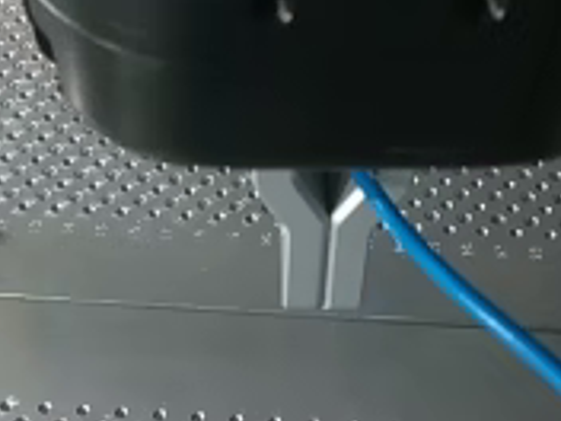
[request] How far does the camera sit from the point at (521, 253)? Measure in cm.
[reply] Maybe 58.0 cm.
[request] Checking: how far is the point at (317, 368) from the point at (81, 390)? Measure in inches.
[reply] I'd say 5.0 in.
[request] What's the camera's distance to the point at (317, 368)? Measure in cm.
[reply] It's about 51.8 cm away.
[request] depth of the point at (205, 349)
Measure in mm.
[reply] Depth: 523 mm.
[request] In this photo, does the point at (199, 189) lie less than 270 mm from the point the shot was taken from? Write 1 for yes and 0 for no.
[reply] 0
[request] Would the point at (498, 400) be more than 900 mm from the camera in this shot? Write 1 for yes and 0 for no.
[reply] 0
